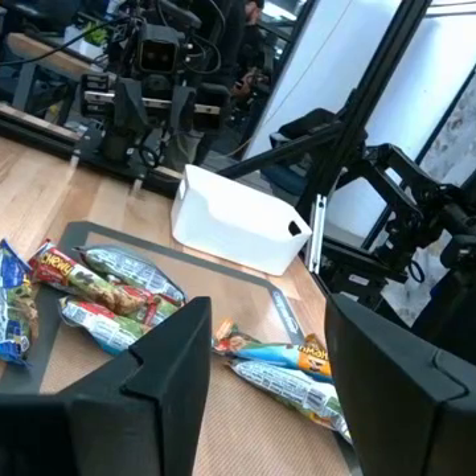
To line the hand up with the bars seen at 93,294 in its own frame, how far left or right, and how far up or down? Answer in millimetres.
left by 130; down by 110

